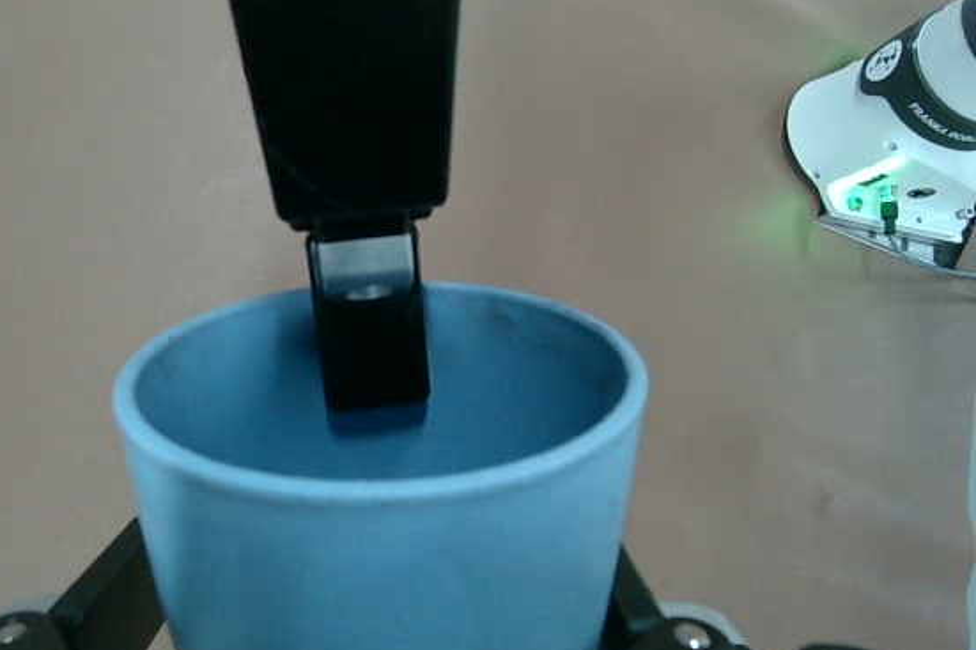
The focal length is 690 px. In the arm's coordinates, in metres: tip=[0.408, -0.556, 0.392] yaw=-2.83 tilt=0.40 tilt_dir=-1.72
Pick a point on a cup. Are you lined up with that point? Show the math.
Cup: at (387, 564)
Going straight down, the gripper lands at: (371, 561)
Offset right in the picture ≈ -0.008 m (measured in the arm's xy plane; from this camera angle, the point appears right of the landing spot)
Offset up in the picture ≈ 0.007 m
Picture right, in the arm's axes = (cos(yaw), sin(yaw)) = (cos(-2.83), sin(-2.83)) = (-0.952, -0.307)
Picture up, in the arm's axes = (-sin(yaw), cos(yaw)) = (0.307, -0.952)
Move = offset right × picture right + offset up × picture up = -0.008 × (-0.952, -0.307) + 0.007 × (0.307, -0.952) = (0.010, -0.004) m
New position = tip + move = (0.408, -0.556) + (0.010, -0.004) = (0.418, -0.560) m
Distance to move = √(0.010² + (-0.004)²) = 0.011 m
Lined up (within 0.02 m)? 0.011 < 0.02, so yes
